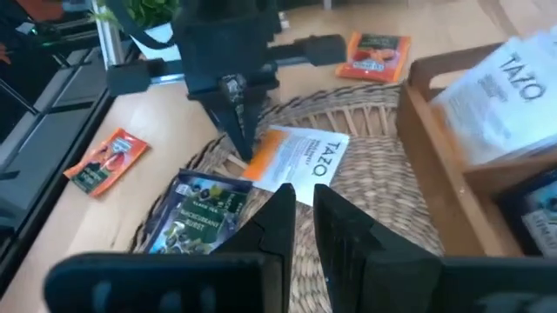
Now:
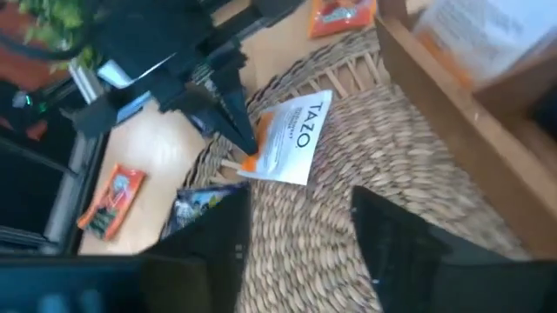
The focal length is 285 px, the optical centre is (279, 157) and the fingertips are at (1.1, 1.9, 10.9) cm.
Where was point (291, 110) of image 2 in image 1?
[307, 139]
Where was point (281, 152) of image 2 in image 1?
[294, 173]
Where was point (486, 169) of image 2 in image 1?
[456, 232]
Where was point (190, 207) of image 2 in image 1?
[189, 188]
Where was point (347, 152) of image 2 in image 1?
[345, 184]
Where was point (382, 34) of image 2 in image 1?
[404, 99]
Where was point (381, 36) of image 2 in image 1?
[403, 101]
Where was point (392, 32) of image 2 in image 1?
[415, 101]
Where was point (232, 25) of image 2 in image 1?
[279, 53]
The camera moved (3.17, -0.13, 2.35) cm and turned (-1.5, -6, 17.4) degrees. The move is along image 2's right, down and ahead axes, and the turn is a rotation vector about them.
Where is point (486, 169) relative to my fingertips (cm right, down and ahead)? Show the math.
Same point in image 1: (456, 232)
Lens distortion: small
Without the rotation = (456, 232) rotated by (1.5, 6, -17.4) degrees = (514, 165)
Parallax in x = 514 - 486 = 28 px
Pixels from centre = 514 - 279 = 235 px
Depth = (focal length × move right - pixels from centre × move ahead) / parallax = (285 × 3.17 - 235 × 2.35) / 28 = (903.45 - 552.25) / 28 = 351.2 / 28 = 12.5 cm
Right of the camera = (x - centre x) × depth / focal length = (486 - 279) × 12.5 / 285 = 9.1 cm
Down from the camera = (y - centre y) × depth / focal length = (169 - 157) × 12.5 / 285 = 0.5 cm
From the fingertips = (right, down, depth) - fingertips = (9.1, 0.5, 12.5) - (1.1, 1.9, 10.9) = (8.0, -1.4, 1.6) cm
If I closed now, would that point be between the fingertips? no
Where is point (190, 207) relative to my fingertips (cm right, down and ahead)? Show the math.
Same point in image 1: (189, 188)
Lens distortion: small
Without the rotation = (189, 188) rotated by (1.5, 6, -17.4) degrees = (232, 200)
Parallax in x = 232 - 190 = 42 px
Pixels from centre = 232 - 279 = -47 px
Depth = (focal length × move right - pixels from centre × move ahead) / parallax = (285 × 3.17 - (-47) × 2.35) / 42 = (903.45 - (-110.45)) / 42 = 1013.9 / 42 = 24.1 cm
Right of the camera = (x - centre x) × depth / focal length = (190 - 279) × 24.1 / 285 = -7.5 cm
Down from the camera = (y - centre y) × depth / focal length = (207 - 157) × 24.1 / 285 = 4.2 cm
From the fingertips = (right, down, depth) - fingertips = (-7.5, 4.2, 24.1) - (1.1, 1.9, 10.9) = (-8.6, 2.3, 13.2) cm
If I closed now, would that point be between the fingertips? no
